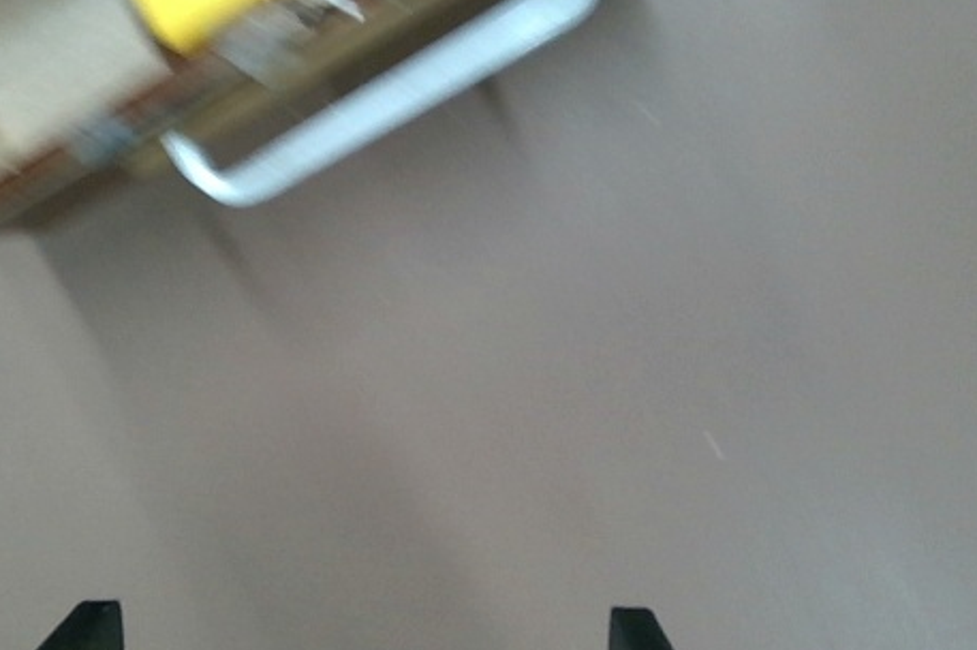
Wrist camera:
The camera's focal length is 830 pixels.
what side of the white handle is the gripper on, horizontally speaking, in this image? left
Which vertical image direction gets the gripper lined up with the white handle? up
